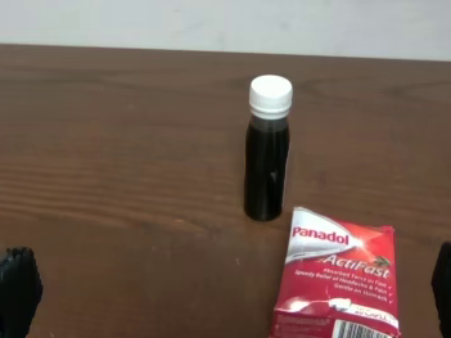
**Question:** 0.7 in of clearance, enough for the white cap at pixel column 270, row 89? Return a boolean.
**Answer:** false

